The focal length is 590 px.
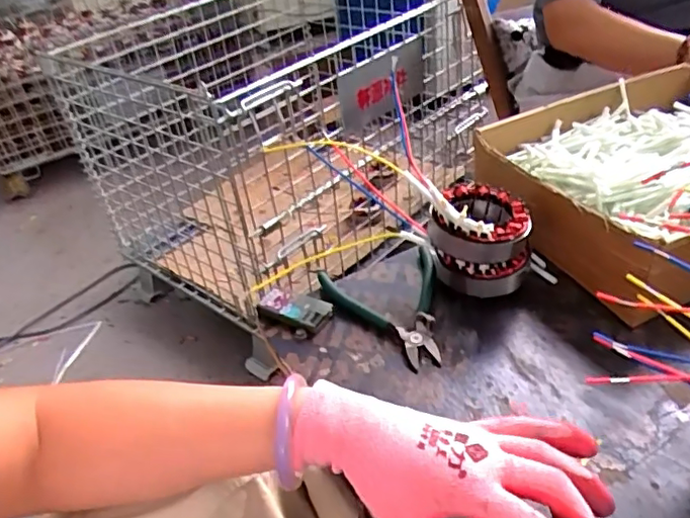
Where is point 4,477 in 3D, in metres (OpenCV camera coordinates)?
(-0.199, 0.127, 0.345)

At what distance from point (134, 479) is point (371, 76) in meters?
0.914

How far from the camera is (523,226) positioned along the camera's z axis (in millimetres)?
500

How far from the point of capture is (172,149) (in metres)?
1.179

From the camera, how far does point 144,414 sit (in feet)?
1.194

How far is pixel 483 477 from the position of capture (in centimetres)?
32.4

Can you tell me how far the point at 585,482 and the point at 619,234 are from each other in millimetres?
214

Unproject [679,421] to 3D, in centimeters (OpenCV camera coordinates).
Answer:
(24.4, 11.8, 43.0)

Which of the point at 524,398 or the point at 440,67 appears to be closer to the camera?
the point at 524,398

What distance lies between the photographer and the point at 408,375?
1.589 ft

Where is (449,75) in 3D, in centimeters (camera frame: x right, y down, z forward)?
(23.7, -41.6, 133.8)

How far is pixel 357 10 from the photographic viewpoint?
1626 mm

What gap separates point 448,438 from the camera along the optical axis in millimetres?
341

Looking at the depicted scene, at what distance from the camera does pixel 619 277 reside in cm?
49.8

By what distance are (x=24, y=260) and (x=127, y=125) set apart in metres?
0.854

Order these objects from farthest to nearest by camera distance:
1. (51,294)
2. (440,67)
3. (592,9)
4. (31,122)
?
(31,122) → (51,294) → (440,67) → (592,9)

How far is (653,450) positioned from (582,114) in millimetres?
375

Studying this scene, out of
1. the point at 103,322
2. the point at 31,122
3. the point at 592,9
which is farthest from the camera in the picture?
the point at 31,122

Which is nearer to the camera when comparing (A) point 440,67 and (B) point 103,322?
(A) point 440,67

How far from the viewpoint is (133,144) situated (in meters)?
1.242

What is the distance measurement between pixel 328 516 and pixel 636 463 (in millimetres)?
226

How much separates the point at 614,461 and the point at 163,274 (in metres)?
1.173

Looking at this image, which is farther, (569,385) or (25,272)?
(25,272)
